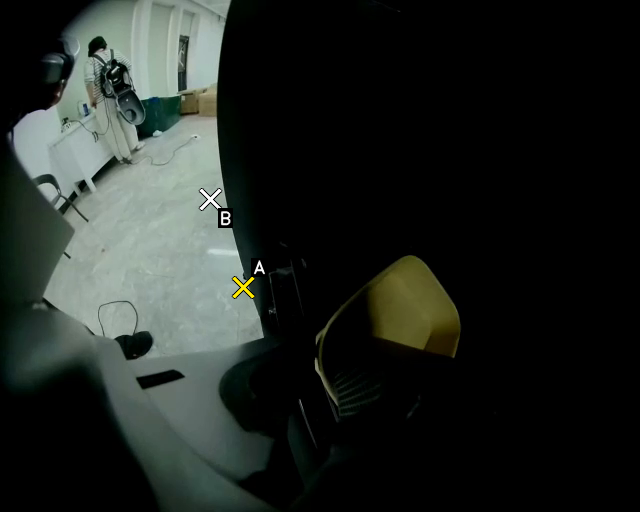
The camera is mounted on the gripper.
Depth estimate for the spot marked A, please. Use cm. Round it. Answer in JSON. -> {"estimate_cm": 78}
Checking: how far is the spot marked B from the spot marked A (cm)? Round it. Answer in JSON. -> {"estimate_cm": 78}
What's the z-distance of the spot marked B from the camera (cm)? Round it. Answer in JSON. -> {"estimate_cm": 98}
